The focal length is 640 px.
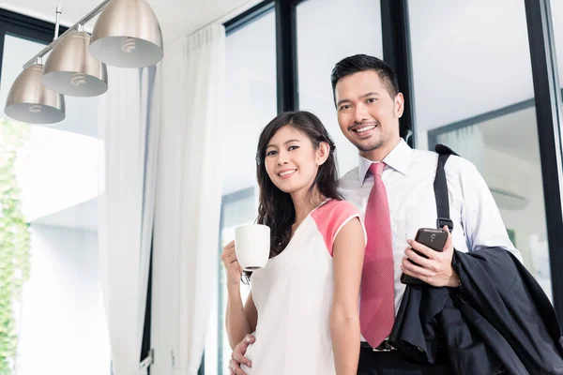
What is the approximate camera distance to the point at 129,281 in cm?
341

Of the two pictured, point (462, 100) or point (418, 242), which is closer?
point (418, 242)

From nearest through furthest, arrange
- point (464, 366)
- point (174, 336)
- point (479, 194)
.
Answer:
point (464, 366), point (479, 194), point (174, 336)

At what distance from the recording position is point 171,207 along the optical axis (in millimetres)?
3621

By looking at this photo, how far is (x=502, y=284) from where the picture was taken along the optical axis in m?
1.40

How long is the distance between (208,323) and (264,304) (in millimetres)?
1822

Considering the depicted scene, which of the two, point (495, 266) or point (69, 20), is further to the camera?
point (69, 20)

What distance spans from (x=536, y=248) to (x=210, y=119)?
1.85 m

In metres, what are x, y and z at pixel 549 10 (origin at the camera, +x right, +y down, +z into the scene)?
(0.93, -0.61, 2.21)

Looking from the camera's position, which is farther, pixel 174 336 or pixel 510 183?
pixel 174 336

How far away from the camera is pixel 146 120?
3781 millimetres

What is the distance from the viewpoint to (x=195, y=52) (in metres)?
3.60

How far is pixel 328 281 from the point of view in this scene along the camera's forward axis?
58.1 inches

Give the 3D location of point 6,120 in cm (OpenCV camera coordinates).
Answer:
(-147, -36, 342)

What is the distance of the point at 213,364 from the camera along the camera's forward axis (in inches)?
132

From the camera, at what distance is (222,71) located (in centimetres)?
340

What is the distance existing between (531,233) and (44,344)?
98.2 inches

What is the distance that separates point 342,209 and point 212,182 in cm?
185

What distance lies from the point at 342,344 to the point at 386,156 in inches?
23.6

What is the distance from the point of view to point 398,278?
5.19 feet

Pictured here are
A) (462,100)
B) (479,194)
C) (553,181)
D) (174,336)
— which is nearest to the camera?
(479,194)

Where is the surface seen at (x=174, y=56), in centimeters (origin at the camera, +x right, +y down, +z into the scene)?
(-64, -78, 381)

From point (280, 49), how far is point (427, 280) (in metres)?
2.05
